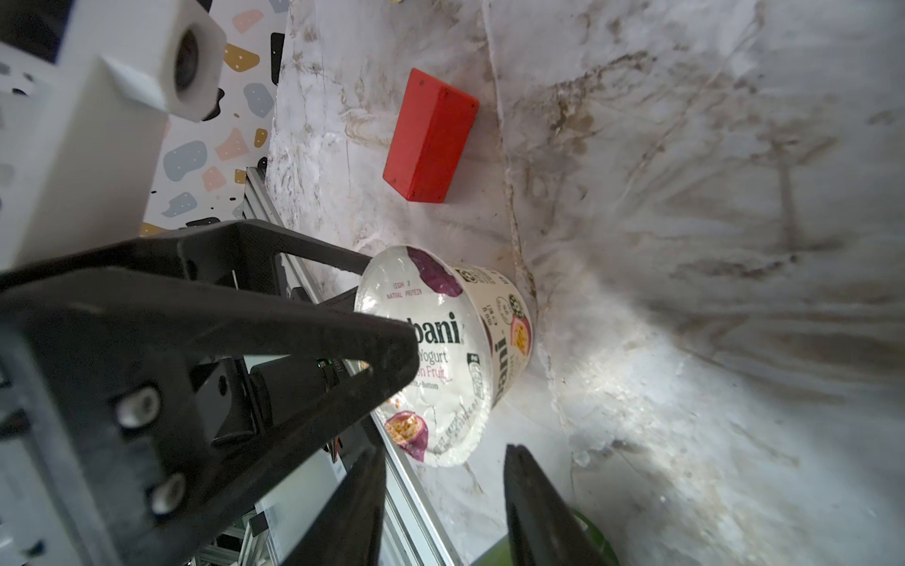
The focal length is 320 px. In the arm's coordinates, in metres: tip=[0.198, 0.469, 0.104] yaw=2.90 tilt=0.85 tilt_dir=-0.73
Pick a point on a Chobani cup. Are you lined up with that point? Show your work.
Chobani cup: pixel (460, 301)
Where the gripper would land if lowered straight down: (571, 381)
Gap right in the picture ≈ -0.019 m
Gap up in the picture ≈ 0.041 m
Picture right, in the arm's axes = (cos(yaw), sin(yaw)) = (cos(2.90), sin(2.90)) = (-0.971, 0.239)
Picture up, in the arm's axes = (-sin(yaw), cos(yaw)) = (-0.239, -0.971)
Move = gap right · picture right + gap up · picture up = -0.019 · (-0.971, 0.239) + 0.041 · (-0.239, -0.971) = (0.009, -0.044) m
Goal = tip + move = (0.198, 0.469) + (0.009, -0.044) = (0.207, 0.425) m
Distance to move = √(0.009² + (-0.044)²) = 0.045 m
Lined up (within 0.02 m)? 0.045 ≥ 0.02, so no
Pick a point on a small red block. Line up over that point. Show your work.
Small red block: pixel (438, 112)
Where the gripper would land if lowered straight down: (571, 381)
Gap right in the picture ≈ -0.059 m
Gap up in the picture ≈ 0.122 m
Picture right, in the arm's axes = (cos(yaw), sin(yaw)) = (cos(2.90), sin(2.90)) = (-0.971, 0.239)
Picture up, in the arm's axes = (-sin(yaw), cos(yaw)) = (-0.239, -0.971)
Move = gap right · picture right + gap up · picture up = -0.059 · (-0.971, 0.239) + 0.122 · (-0.239, -0.971) = (0.028, -0.133) m
Goal = tip + move = (0.198, 0.469) + (0.028, -0.133) = (0.226, 0.336) m
Distance to move = √(0.028² + (-0.133)²) = 0.136 m
Lined up already (within 0.02 m)? 0.136 ≥ 0.02, so no
